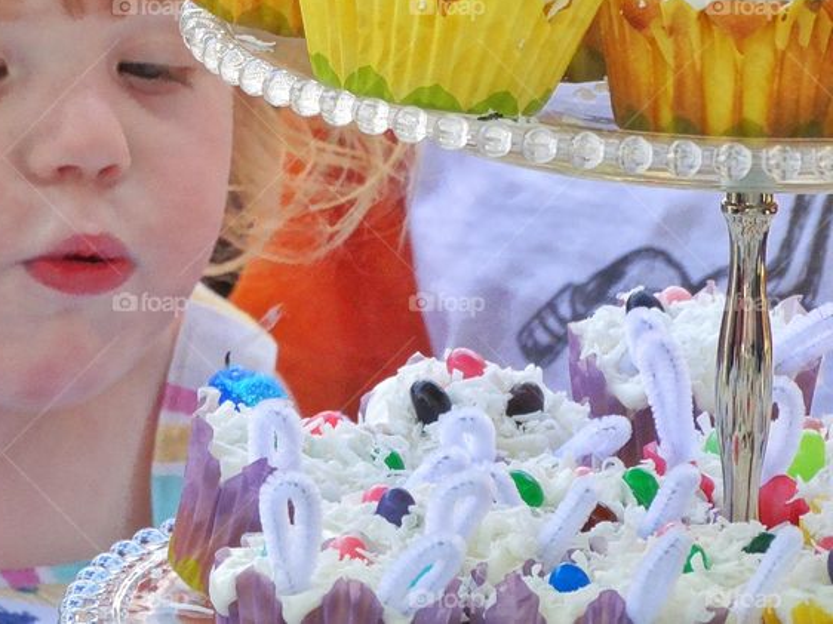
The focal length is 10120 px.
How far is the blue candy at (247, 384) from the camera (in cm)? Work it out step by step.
Edge pixels: (208, 379), (288, 397)
Real span ≈ 2.0 cm
Span in the image = √((288 - 208)² + (397 - 379)²) = 82 px
Depth = focal length × real span / span in the image = 10120 × 2.0 / 82 = 246.8 cm
